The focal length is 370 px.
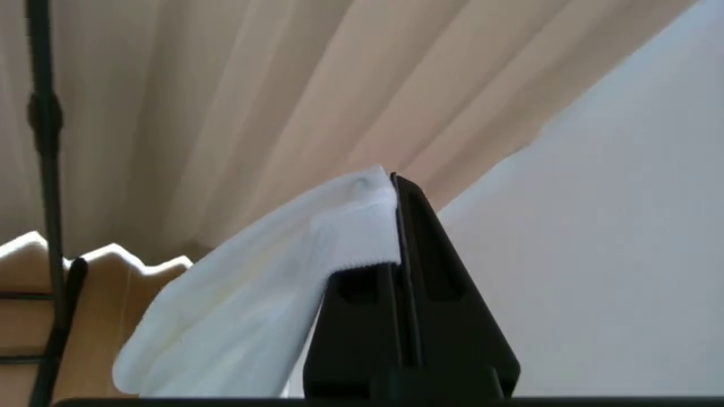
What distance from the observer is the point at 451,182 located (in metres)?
1.091

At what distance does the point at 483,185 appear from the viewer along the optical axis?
112.8 centimetres

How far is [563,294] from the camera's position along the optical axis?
88.4cm

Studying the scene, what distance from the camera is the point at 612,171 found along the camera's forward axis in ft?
2.732

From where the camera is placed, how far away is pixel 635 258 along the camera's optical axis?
2.525 ft

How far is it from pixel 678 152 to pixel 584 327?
1.381 ft

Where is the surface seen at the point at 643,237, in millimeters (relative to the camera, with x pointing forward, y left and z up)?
(761, -594, -74)

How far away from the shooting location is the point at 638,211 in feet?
2.542

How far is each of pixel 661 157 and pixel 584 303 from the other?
0.355 m

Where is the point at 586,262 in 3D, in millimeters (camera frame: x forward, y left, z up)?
(850, -529, -140)

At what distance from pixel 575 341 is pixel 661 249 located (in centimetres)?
27.6

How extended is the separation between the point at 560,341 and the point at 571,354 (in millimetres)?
35

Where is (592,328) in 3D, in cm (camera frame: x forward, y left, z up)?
(81.8, -52.3, -28.2)

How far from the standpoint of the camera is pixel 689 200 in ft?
2.321

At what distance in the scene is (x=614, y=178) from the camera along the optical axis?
2.705 ft

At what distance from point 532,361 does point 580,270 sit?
0.857 ft

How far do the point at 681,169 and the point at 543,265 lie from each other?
0.356m

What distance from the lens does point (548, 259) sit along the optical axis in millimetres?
933
